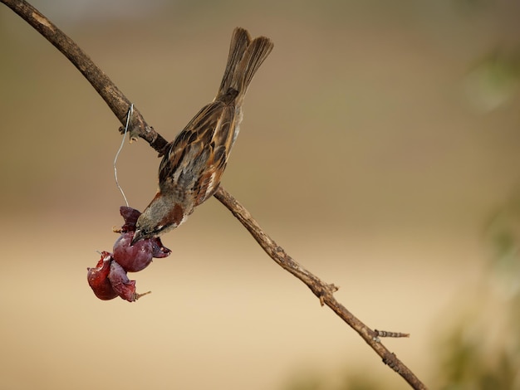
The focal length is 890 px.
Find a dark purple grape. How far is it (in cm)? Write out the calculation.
Position in the image: (101, 278)
Opposite edges: (101, 253), (103, 299)
Apparent size = √((103 - 101)² + (299 - 253)²) = 46 px
True size ≈ 2.7 cm
Depth = focal length × true size / apparent size = 890 × 2.7 / 46 = 52.2 cm
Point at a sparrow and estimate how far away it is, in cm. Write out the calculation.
Position in the image: (203, 143)
Opposite edges: (152, 236), (260, 37)
Apparent size = √((260 - 152)² + (236 - 37)²) = 226 px
True size ≈ 15.6 cm
Depth = focal length × true size / apparent size = 890 × 15.6 / 226 = 61.4 cm
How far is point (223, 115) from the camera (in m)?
0.63
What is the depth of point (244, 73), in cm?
64.9
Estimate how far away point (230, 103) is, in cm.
64.2
